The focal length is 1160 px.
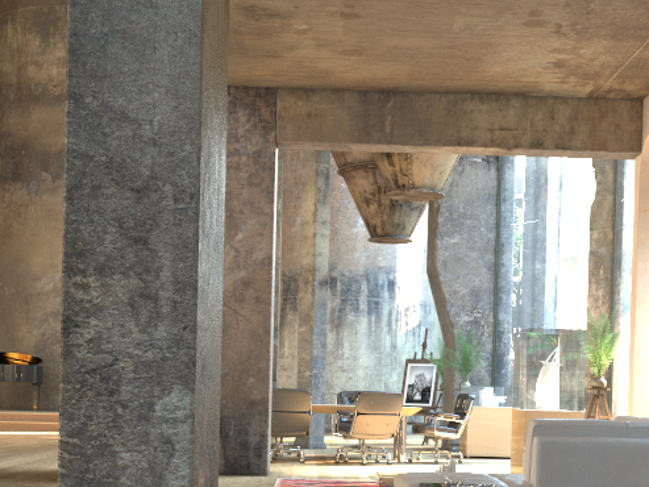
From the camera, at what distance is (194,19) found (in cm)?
396

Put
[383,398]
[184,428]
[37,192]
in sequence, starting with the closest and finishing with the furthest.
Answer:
[184,428] → [383,398] → [37,192]

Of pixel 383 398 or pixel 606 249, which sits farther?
pixel 606 249

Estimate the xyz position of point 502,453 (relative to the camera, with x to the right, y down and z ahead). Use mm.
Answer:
(2465, 2892, 15768)

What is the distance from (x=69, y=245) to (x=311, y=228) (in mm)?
13969

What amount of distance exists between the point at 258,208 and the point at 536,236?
18.2 m

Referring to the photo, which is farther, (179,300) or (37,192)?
(37,192)

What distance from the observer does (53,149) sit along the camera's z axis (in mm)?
25384

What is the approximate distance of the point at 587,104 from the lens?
11.8 metres

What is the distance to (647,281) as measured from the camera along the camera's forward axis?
11.7 meters

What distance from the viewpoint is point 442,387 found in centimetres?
1976

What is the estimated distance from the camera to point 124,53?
3.94m

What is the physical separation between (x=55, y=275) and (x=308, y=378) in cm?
942

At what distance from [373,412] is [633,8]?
5978mm

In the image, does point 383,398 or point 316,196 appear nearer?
point 383,398

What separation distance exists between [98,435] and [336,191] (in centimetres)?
2164

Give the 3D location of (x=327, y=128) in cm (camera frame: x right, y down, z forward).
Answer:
(3, -112, 1178)

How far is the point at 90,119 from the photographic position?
3.91 meters

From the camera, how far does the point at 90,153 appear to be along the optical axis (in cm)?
390

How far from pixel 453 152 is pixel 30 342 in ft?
50.3

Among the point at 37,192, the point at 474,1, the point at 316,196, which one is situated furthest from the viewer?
the point at 37,192

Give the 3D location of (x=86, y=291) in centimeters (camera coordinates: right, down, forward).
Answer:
(-78, 16, 384)

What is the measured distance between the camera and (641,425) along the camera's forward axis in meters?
6.24
